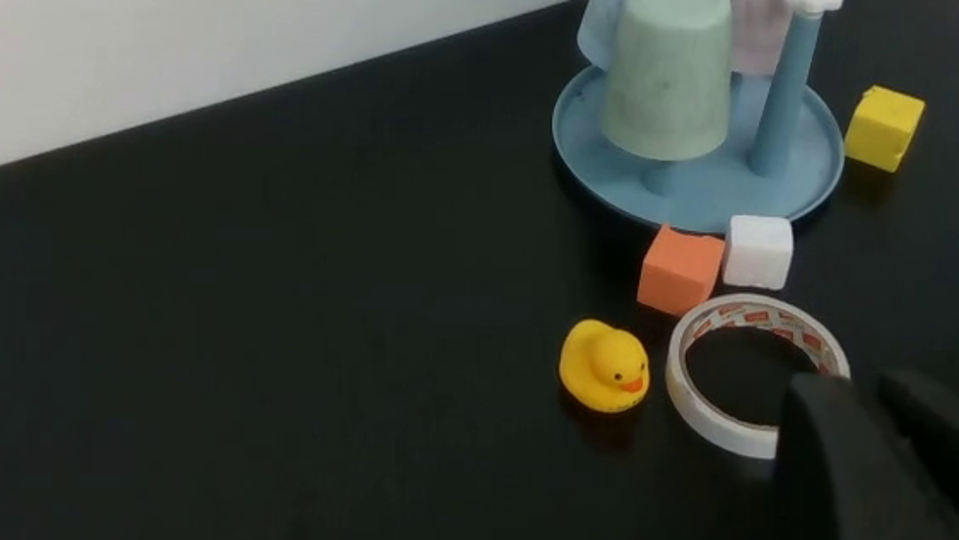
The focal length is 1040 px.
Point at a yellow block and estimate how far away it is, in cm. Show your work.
Location: (886, 117)
Edges: (868, 163), (896, 93)
Apparent span = √((896 - 868)² + (163 - 93)²) = 75 px
Actual span ≈ 4.8 cm
Distance = focal length × actual span / apparent span = 1040 × 4.8 / 75 = 66.6 cm
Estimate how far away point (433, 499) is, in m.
0.488
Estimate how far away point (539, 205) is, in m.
0.632
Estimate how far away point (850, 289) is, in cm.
58.8
